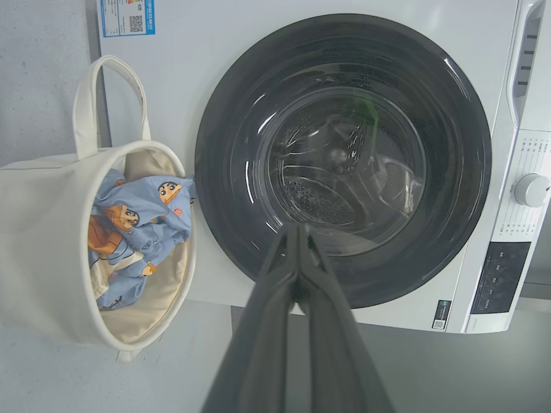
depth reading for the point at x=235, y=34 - 51.6 centimetres.
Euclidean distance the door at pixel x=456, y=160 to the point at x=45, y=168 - 63.1 centimetres.
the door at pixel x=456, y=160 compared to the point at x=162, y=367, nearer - The door at pixel x=456, y=160.
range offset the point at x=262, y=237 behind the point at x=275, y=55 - 9.9 centimetres.
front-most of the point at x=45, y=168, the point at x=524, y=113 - The point at x=45, y=168.
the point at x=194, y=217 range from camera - 62.1 centimetres.
